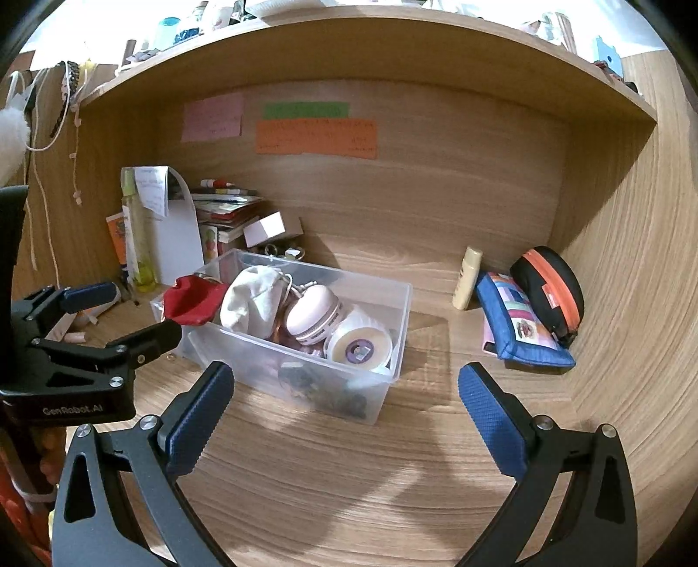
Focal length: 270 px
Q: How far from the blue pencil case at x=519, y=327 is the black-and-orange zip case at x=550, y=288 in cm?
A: 6.7 cm
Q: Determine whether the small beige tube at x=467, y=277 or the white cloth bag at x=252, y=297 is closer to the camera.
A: the white cloth bag
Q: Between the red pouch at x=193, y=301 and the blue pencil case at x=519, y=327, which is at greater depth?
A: the blue pencil case
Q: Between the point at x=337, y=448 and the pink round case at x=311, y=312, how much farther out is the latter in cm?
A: 4.9 cm
